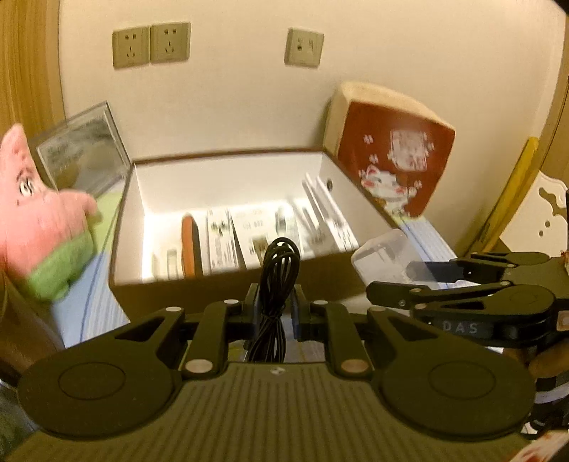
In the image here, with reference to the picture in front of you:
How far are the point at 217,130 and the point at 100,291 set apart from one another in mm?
431

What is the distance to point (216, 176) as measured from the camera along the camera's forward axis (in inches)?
17.06

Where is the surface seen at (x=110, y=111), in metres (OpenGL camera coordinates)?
(-0.369, 0.254, -0.462)

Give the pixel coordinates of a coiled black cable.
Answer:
[276,281]

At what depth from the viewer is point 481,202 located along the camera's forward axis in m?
1.138

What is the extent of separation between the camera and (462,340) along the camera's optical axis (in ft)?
0.197

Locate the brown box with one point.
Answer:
[221,295]

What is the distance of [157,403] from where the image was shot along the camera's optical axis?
0.044 meters

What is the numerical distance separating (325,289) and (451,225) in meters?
1.207

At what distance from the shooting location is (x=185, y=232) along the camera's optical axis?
370 mm

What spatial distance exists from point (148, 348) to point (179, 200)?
0.407 metres

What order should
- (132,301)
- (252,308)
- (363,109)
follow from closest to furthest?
(252,308), (132,301), (363,109)

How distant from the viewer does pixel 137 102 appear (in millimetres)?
474

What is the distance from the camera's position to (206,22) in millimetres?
408

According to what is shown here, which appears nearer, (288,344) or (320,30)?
(288,344)

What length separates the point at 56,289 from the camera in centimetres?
25.9

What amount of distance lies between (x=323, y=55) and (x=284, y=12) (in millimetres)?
139

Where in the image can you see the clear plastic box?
[384, 256]

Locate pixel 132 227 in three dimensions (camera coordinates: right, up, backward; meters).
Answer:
(-0.200, -0.003, -0.328)

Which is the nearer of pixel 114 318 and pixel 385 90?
pixel 114 318
